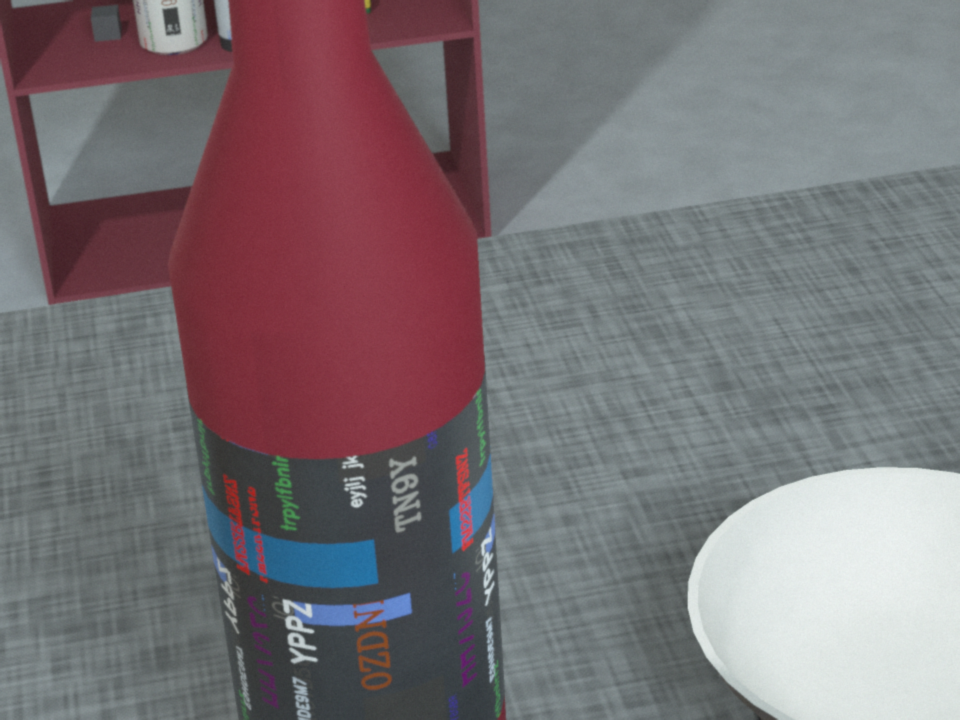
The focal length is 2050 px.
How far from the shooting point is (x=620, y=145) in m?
2.55

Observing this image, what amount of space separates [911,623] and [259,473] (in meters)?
0.25

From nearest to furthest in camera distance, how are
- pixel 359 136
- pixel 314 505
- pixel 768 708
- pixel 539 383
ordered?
1. pixel 359 136
2. pixel 314 505
3. pixel 768 708
4. pixel 539 383

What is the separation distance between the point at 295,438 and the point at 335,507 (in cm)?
2.2

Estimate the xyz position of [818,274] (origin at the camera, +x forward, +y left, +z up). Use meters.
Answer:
(0.838, -0.138, 0.035)

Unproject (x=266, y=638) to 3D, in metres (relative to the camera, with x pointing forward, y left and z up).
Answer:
(0.531, 0.055, -0.072)

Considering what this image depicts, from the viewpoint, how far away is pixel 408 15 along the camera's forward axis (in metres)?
2.27

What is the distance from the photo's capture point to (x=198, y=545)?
2.328ft

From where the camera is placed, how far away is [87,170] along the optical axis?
8.438 ft

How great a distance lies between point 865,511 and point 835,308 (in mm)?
164

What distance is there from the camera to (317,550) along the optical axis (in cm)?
50.7

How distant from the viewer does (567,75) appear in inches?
107.46

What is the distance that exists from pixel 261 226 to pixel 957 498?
29.2 cm

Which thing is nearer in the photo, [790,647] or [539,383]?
[790,647]

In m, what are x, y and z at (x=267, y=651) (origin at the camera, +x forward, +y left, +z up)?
(0.534, 0.055, -0.076)

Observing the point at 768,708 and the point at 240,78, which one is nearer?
the point at 240,78

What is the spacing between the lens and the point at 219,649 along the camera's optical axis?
66.4cm

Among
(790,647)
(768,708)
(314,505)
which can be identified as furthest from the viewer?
(790,647)

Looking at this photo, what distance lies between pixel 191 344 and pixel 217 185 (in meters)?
0.04

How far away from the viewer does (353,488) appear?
49.7 centimetres

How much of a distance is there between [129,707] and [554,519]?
161 millimetres

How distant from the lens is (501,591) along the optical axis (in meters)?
0.68

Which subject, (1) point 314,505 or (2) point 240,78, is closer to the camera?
(2) point 240,78
